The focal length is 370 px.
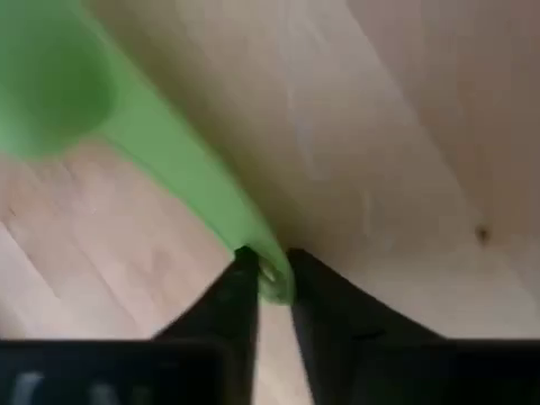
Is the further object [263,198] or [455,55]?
[263,198]

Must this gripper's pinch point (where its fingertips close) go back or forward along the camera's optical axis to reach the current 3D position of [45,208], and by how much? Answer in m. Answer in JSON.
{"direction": "forward", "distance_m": 0.025}

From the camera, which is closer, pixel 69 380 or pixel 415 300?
pixel 69 380

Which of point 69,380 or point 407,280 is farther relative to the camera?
point 407,280

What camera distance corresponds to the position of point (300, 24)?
0.248 ft

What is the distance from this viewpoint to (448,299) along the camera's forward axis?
3.35 inches

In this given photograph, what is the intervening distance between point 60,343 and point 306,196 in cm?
6.5

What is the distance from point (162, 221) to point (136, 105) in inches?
1.37

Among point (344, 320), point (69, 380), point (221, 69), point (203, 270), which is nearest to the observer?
point (69, 380)

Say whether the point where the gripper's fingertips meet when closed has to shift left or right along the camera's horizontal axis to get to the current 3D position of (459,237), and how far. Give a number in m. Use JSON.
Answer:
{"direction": "right", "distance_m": 0.038}

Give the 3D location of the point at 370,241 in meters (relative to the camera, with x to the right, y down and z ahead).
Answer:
(0.023, 0.009, 0.087)

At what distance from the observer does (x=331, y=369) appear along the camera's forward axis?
0.072 meters

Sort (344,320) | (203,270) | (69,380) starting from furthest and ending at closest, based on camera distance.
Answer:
1. (203,270)
2. (344,320)
3. (69,380)

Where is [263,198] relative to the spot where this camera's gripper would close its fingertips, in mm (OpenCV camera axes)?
(-4, -21, -17)

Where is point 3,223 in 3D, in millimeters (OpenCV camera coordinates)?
(-120, 9, 155)

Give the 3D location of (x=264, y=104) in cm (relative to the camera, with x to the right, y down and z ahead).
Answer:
(-0.1, -2.3, 8.5)

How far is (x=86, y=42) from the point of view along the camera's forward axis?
0.088 m

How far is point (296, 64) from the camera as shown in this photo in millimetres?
79

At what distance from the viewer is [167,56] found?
0.089 meters

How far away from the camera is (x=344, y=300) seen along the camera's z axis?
0.073 metres

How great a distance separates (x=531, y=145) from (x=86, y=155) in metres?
0.114

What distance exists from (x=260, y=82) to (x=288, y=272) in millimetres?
47

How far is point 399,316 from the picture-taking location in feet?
0.218

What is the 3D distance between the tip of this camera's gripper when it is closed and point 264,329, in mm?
19

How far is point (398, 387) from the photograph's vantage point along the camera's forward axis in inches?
1.85

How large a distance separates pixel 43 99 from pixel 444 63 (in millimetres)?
90
